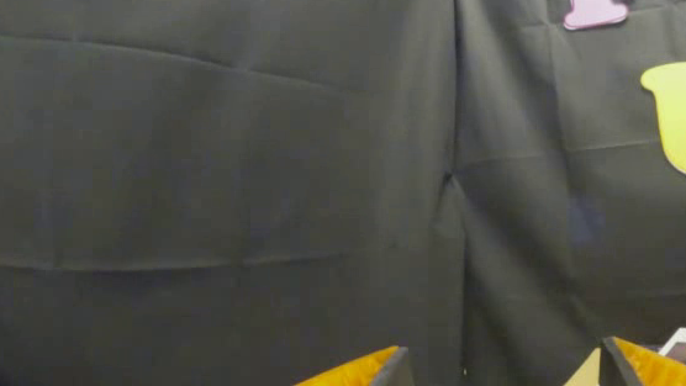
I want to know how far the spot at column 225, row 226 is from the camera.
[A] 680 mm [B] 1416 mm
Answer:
A
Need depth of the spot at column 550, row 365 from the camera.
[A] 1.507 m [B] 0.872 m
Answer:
B
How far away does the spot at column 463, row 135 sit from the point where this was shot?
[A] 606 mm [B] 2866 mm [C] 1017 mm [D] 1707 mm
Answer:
C
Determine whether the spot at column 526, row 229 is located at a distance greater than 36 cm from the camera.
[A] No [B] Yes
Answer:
B
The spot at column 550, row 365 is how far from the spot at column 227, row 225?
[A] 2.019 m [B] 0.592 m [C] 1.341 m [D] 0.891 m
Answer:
D
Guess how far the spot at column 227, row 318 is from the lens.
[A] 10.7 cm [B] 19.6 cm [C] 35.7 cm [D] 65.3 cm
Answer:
D
